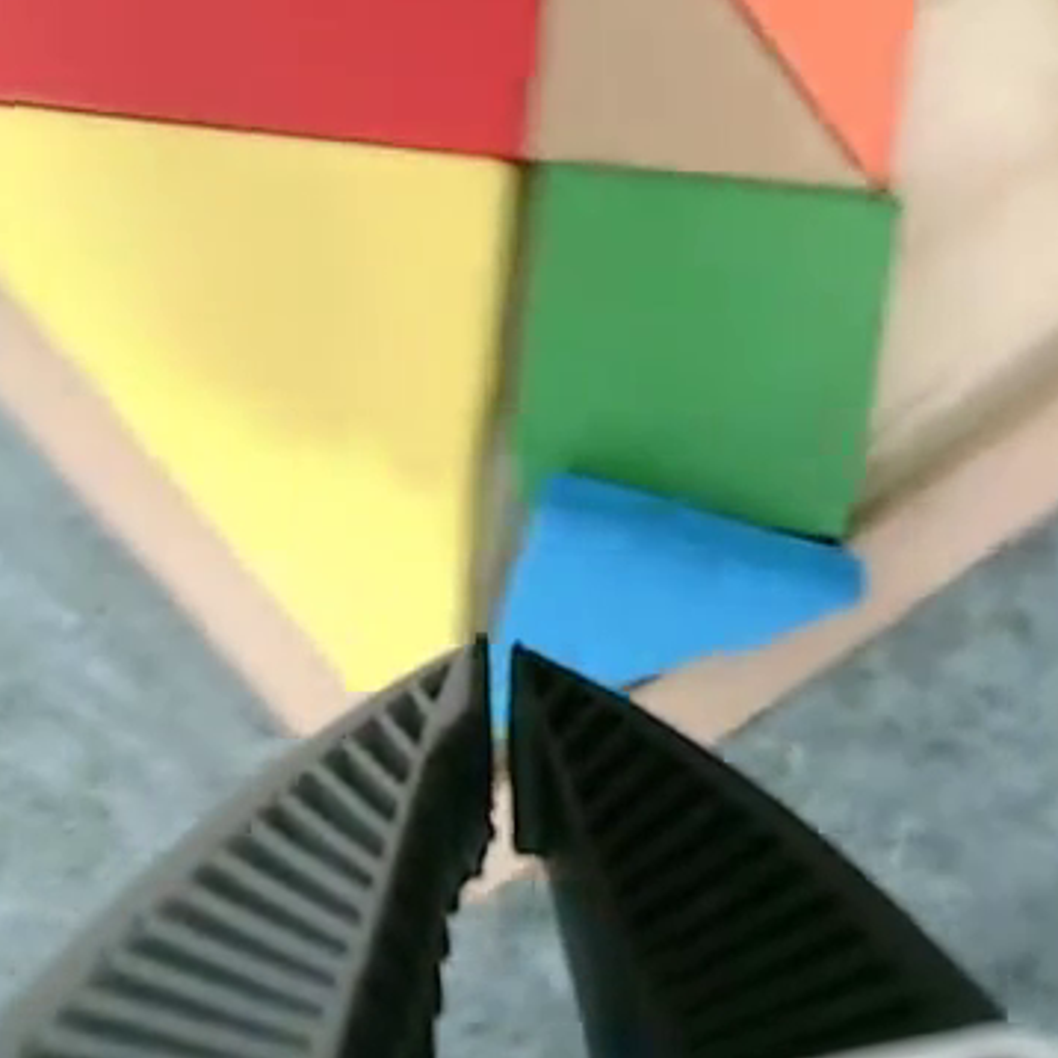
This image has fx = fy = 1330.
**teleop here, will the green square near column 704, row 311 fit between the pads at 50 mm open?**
Yes.

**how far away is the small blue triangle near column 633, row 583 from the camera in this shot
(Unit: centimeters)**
I'd say 14.3 cm.

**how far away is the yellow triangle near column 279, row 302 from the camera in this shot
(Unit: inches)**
The depth is 5.7 in.

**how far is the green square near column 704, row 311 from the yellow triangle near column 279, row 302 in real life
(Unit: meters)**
About 0.046 m apart.

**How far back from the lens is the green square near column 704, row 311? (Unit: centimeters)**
The depth is 13.9 cm.

